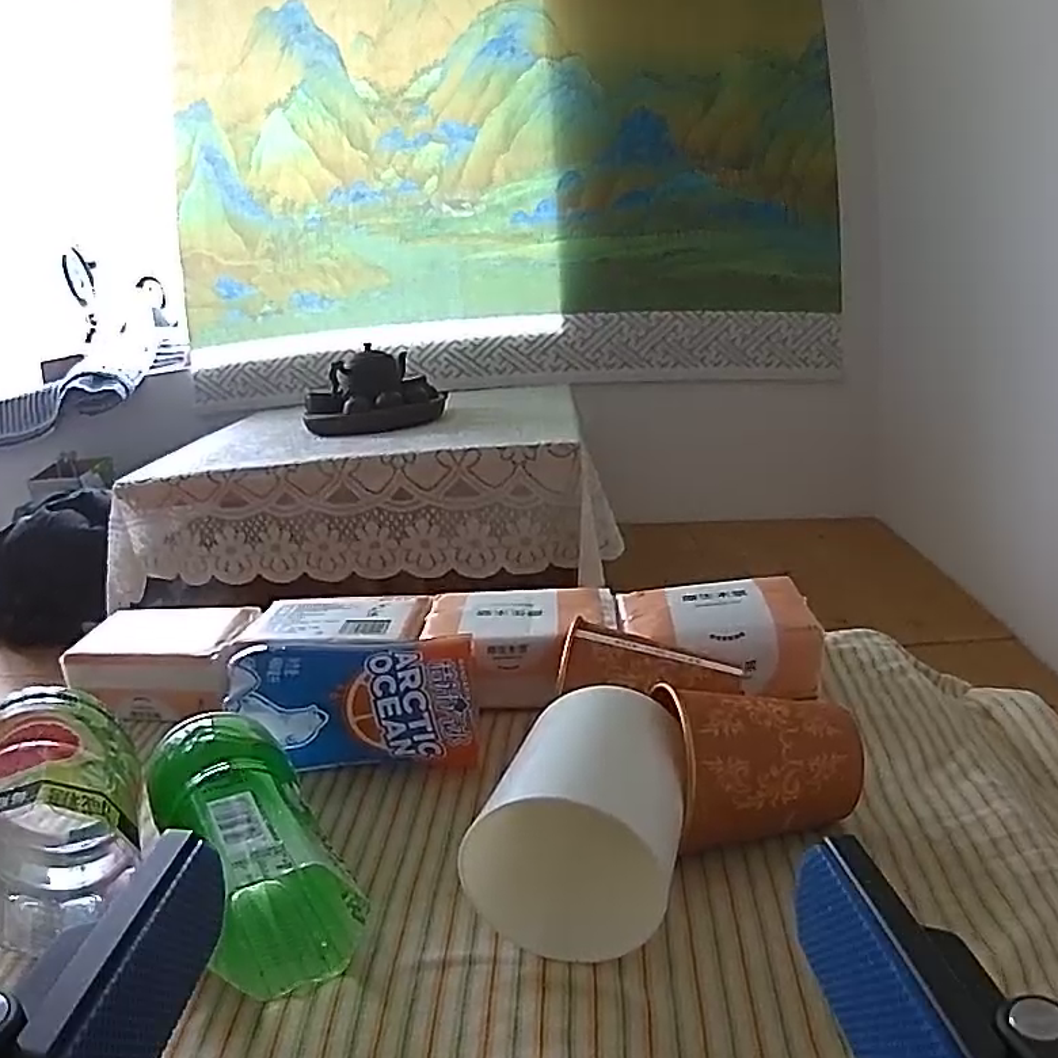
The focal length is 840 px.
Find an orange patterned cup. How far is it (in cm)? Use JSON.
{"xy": [769, 767], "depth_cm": 31.6}
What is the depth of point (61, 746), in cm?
29.8
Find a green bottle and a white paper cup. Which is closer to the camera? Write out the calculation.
Green bottle: pixel (219, 779), depth: about 30.7 cm
White paper cup: pixel (566, 859), depth: about 27.1 cm
Comparison: 27.1 < 30.7
Answer: white paper cup
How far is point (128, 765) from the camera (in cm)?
32.6
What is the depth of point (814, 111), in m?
1.472
